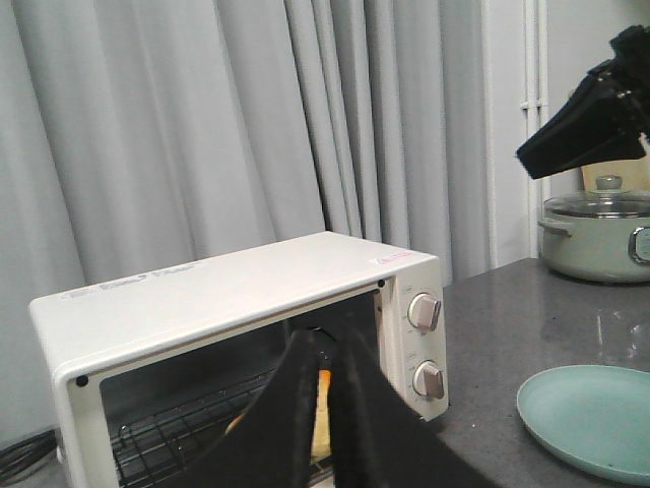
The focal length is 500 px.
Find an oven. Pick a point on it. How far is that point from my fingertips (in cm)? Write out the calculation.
Where the fingertips would meet: pixel (323, 366), depth ≈ 11.6 cm
Oven: pixel (158, 355), depth ≈ 36.1 cm
Forward = object depth - fingertip depth = 36.1 - 11.6 = 24.5 cm
Right of the fingertips ≈ -11.9 cm
Down from the fingertips ≈ 6.1 cm
Straight-line distance = sqrt(forward^2 + right^2 + down^2) = sqrt(24.5^2 + (-11.9)^2 + 6.1^2) = 27.9 cm
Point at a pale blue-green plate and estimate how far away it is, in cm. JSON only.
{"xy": [587, 412], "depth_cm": 54.8}
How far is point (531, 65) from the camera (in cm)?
107.3
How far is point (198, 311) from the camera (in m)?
0.402
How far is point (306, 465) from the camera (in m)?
0.065
